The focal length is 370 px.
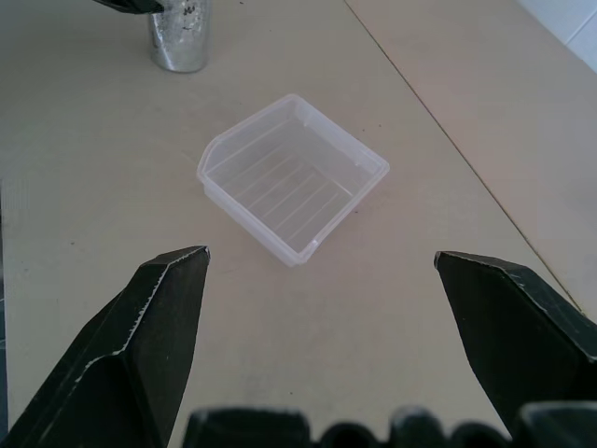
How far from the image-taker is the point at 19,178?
24.8 cm

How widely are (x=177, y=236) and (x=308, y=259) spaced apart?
9.5cm

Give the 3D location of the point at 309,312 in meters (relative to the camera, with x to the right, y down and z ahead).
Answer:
(0.011, 0.061, 0.254)

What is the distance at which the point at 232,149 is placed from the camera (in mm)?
271

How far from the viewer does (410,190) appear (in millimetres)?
347

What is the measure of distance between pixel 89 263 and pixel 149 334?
19.7 cm

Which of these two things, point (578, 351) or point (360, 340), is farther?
point (360, 340)

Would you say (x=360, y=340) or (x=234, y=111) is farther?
(x=234, y=111)

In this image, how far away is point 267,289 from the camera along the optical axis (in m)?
0.255

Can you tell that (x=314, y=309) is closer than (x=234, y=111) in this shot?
Yes

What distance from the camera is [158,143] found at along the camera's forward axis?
0.972 ft

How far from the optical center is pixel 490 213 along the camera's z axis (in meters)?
0.359

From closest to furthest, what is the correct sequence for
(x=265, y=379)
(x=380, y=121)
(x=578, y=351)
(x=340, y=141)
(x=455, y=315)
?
(x=578, y=351) < (x=455, y=315) < (x=265, y=379) < (x=340, y=141) < (x=380, y=121)

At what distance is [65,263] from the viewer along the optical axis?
0.748 feet

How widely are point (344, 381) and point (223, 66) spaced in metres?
0.308

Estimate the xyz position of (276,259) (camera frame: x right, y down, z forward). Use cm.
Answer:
(-1.2, 2.6, 27.0)

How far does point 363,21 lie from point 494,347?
0.519 m

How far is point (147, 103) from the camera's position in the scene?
315mm

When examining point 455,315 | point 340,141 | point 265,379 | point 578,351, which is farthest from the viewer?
point 340,141

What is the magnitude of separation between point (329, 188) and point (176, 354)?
25.4cm

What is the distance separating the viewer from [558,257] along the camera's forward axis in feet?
1.149

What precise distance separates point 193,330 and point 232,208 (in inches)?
7.19

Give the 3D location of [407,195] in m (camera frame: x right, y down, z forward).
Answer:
(0.106, -0.027, 0.343)
